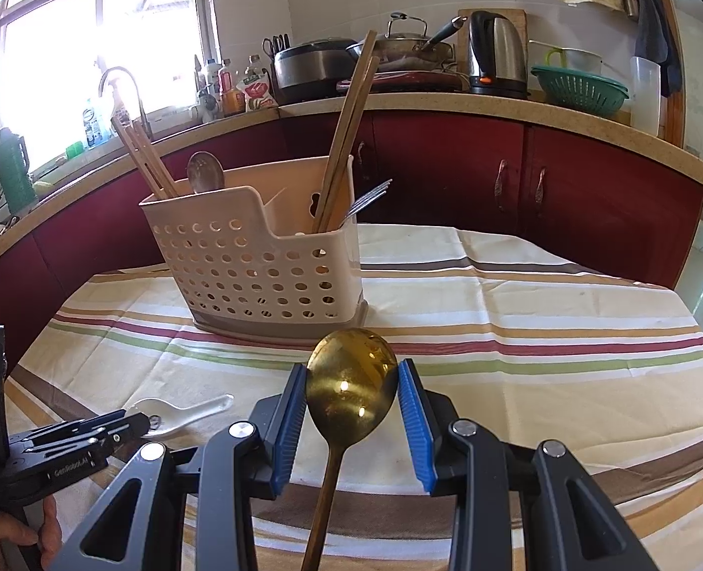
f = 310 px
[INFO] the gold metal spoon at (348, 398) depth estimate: 111mm.
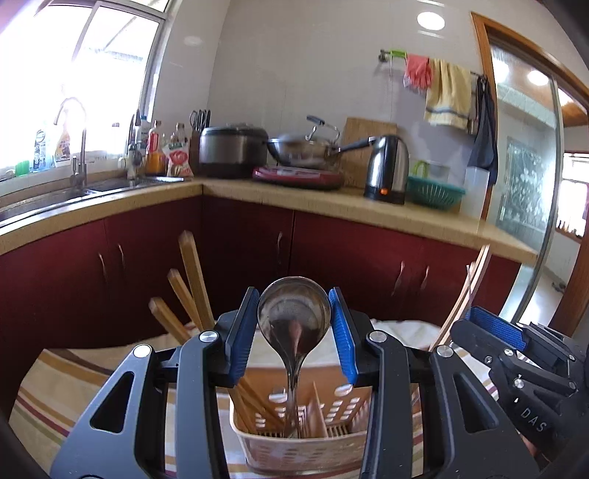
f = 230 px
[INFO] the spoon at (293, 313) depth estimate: 103mm.
